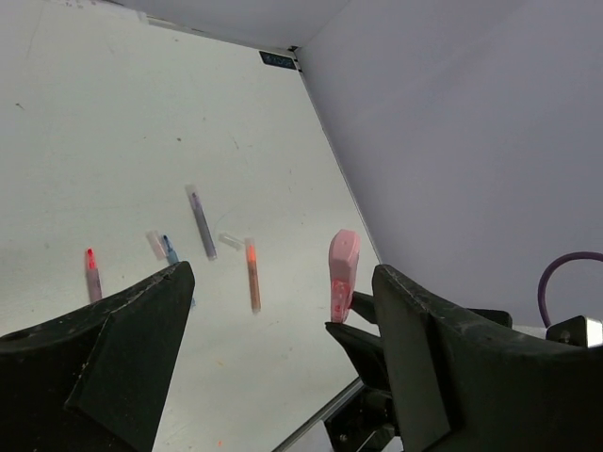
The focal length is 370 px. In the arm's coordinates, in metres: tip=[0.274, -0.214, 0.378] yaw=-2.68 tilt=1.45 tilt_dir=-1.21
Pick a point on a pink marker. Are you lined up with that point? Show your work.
Pink marker: pixel (344, 251)
Going straight down, the gripper lands at: (61, 372)
Offset right in the picture ≈ 0.046 m
Offset up in the picture ≈ 0.026 m
Picture right, in the arm's axes = (cos(yaw), sin(yaw)) = (cos(-2.68), sin(-2.68)) = (-0.895, -0.445)
Picture up, in the arm's axes = (-sin(yaw), cos(yaw)) = (0.445, -0.895)
Move = offset right * picture right + offset up * picture up = 0.046 * (-0.895, -0.445) + 0.026 * (0.445, -0.895) = (-0.030, -0.044) m
New position = tip + move = (0.274, -0.214) + (-0.030, -0.044) = (0.244, -0.258) m
Distance to move = sqrt((-0.030)^2 + (-0.044)^2) = 0.053 m
Lined up (within 0.02 m)? 0.053 >= 0.02, so no
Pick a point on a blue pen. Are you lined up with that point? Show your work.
Blue pen: pixel (168, 247)
Going straight down, the gripper lands at: (61, 372)
Offset right in the picture ≈ 0.081 m
Offset up in the picture ≈ 0.173 m
Picture right, in the arm's axes = (cos(yaw), sin(yaw)) = (cos(-2.68), sin(-2.68)) = (-0.895, -0.445)
Picture up, in the arm's axes = (-sin(yaw), cos(yaw)) = (0.445, -0.895)
Move = offset right * picture right + offset up * picture up = 0.081 * (-0.895, -0.445) + 0.173 * (0.445, -0.895) = (0.004, -0.191) m
New position = tip + move = (0.274, -0.214) + (0.004, -0.191) = (0.278, -0.405) m
Distance to move = sqrt(0.004^2 + (-0.191)^2) = 0.191 m
Lined up (within 0.02 m)? 0.191 >= 0.02, so no
